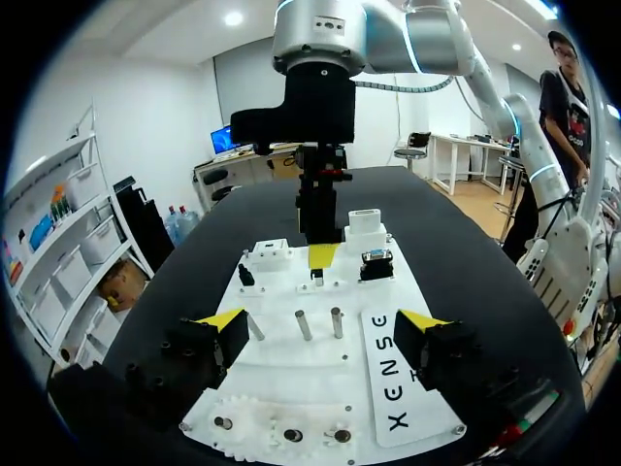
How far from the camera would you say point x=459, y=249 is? 26.9cm
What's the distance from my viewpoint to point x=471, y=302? 18.5cm
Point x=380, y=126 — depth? 259.1cm
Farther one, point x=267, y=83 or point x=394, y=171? Point x=267, y=83
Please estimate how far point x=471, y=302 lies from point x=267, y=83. 338.4cm
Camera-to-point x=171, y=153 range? 179.9cm
